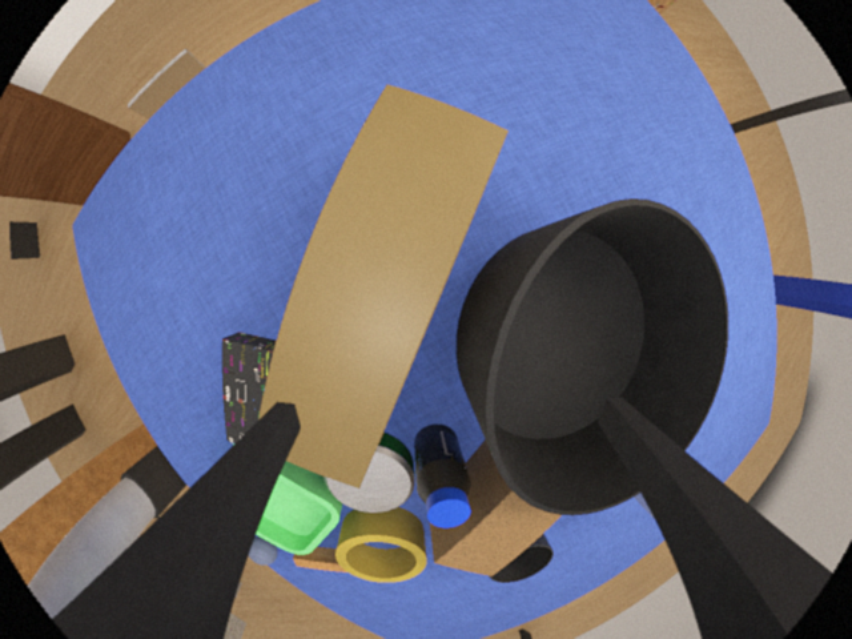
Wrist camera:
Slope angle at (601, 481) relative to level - 89 deg
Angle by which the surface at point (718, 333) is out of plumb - 1 deg
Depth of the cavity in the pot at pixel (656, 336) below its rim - 11.1 cm
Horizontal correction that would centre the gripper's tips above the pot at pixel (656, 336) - 13.6 cm
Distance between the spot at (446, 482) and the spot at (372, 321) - 12.8 cm
